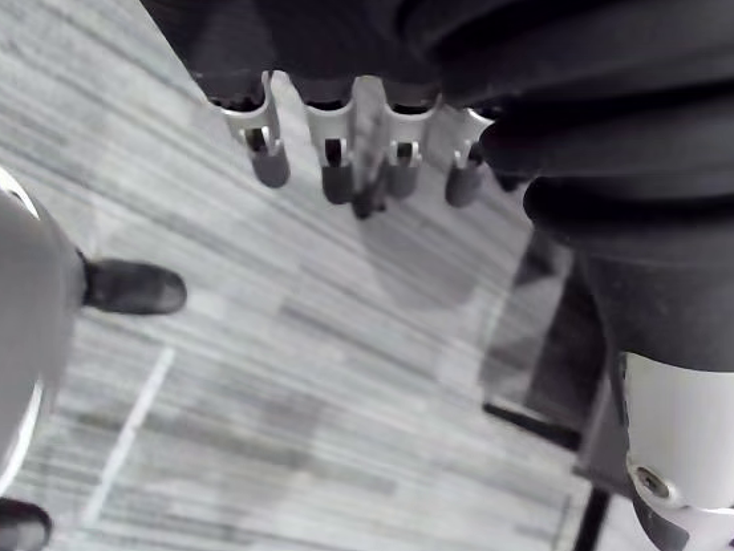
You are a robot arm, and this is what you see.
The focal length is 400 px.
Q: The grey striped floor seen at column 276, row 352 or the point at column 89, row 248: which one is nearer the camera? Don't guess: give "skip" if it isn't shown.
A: Comparing the grey striped floor seen at column 276, row 352 and the point at column 89, row 248, the smaller distance from the camera belongs to the point at column 89, row 248.
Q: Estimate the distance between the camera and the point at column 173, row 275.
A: The point at column 173, row 275 sits 562mm from the camera.
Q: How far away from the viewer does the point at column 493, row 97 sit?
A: The point at column 493, row 97 appears at a camera distance of 65mm.
